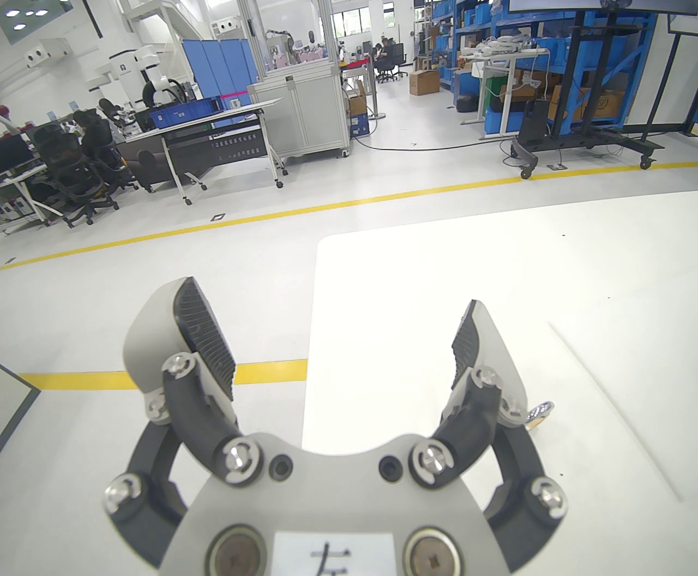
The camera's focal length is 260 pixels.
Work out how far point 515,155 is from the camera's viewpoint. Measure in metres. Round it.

Approx. 2.2 m

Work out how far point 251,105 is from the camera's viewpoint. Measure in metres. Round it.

Approx. 2.4 m

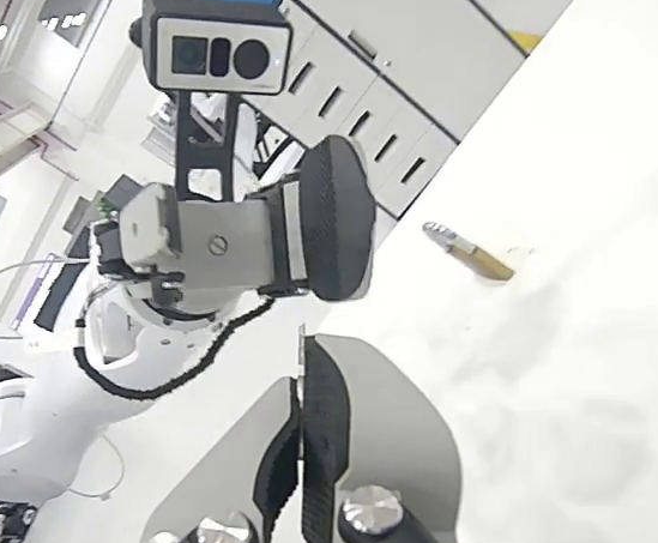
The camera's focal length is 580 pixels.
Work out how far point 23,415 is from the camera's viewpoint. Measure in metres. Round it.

Approx. 0.5 m

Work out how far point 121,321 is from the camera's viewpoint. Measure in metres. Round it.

Approx. 0.4 m

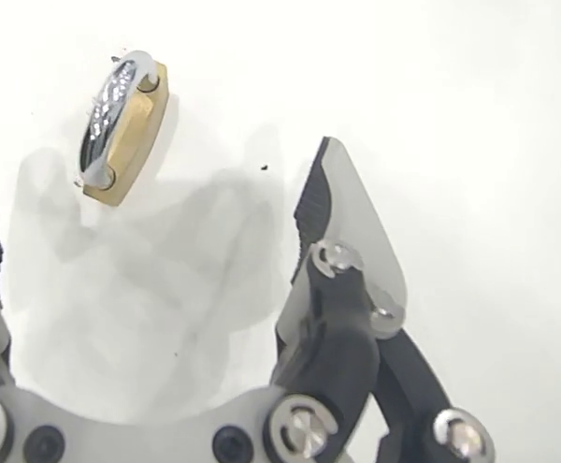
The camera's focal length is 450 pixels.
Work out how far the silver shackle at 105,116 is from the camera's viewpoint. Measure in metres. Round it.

Approx. 0.1 m

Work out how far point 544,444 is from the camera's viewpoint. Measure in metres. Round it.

Approx. 0.2 m

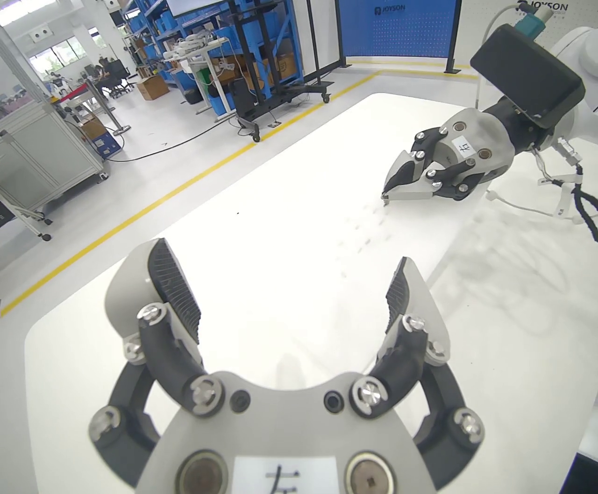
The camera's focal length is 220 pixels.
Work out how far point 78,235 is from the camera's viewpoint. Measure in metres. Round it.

Approx. 1.9 m

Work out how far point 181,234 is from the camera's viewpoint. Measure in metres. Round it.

Approx. 0.4 m

